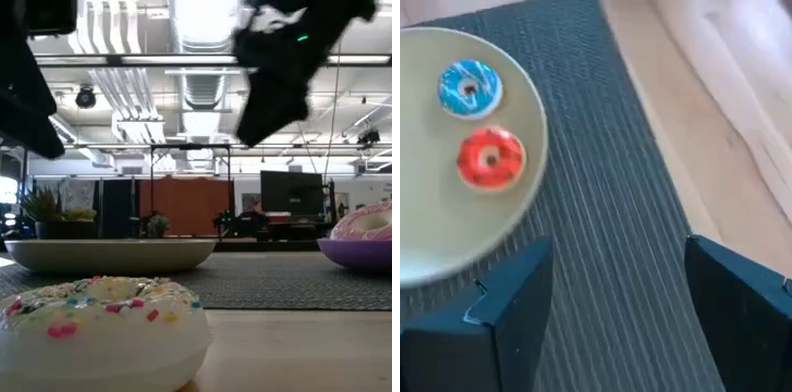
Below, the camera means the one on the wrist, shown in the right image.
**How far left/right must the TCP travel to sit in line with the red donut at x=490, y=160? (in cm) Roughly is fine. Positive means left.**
8

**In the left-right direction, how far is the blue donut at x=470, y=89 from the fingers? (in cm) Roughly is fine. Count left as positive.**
10

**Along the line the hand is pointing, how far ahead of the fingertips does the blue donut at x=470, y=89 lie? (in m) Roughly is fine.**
0.18

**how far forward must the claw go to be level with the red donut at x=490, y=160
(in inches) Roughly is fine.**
6

